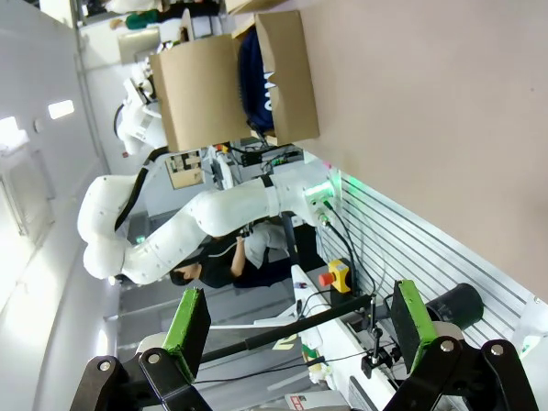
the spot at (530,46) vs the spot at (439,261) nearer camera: spot at (530,46)
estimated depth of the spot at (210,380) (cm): 279
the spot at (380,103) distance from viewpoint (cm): 41
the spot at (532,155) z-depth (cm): 22
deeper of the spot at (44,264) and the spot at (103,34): spot at (103,34)
